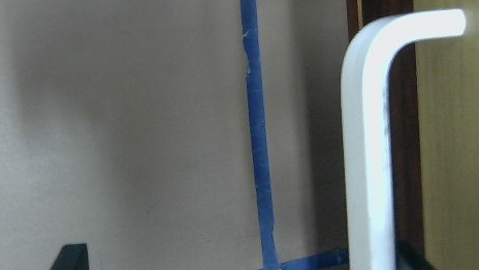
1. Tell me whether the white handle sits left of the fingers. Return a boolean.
False
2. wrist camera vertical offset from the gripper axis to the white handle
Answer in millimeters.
up: 67
